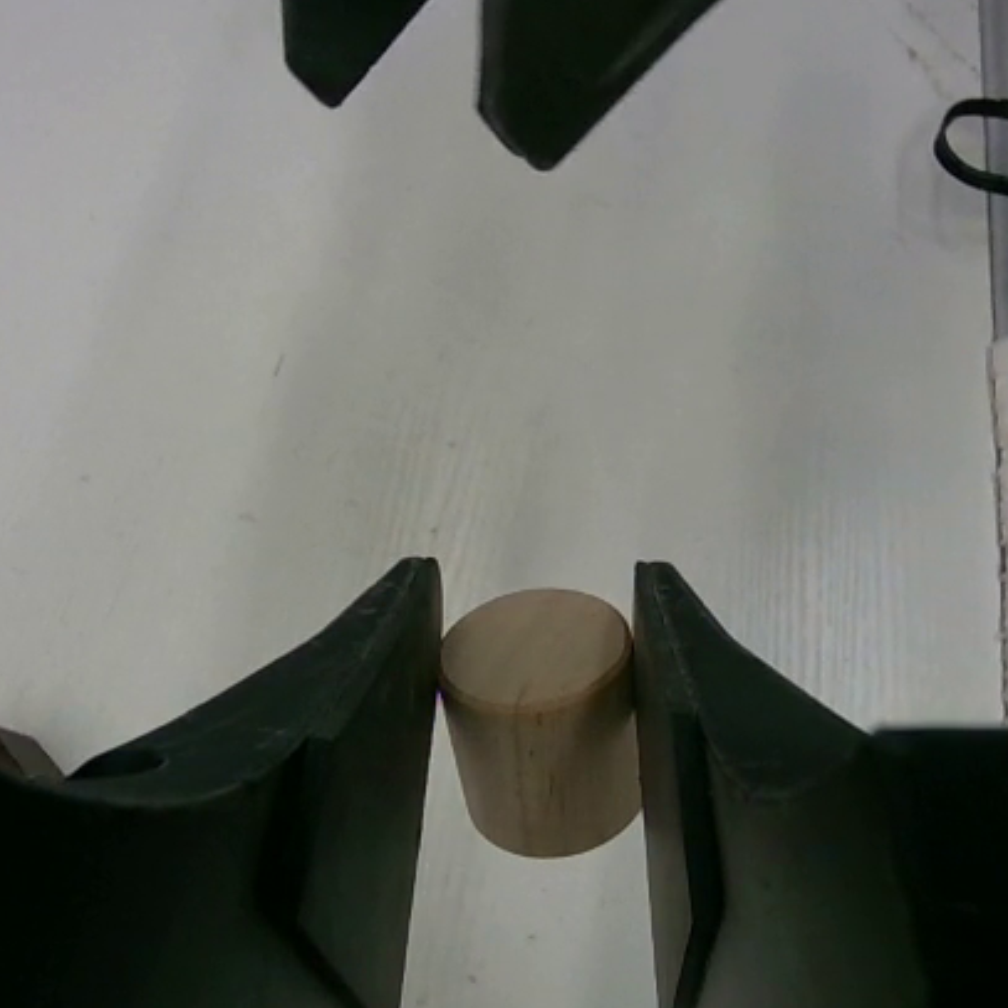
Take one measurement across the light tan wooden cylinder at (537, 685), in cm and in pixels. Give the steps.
Real span ~ 3.8 cm
Edges: (531, 590), (549, 857)
Apparent span = sqrt((549 - 531)**2 + (857 - 590)**2) = 268 px
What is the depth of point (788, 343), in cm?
38.5
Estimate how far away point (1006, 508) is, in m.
0.35
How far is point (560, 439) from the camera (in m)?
0.37
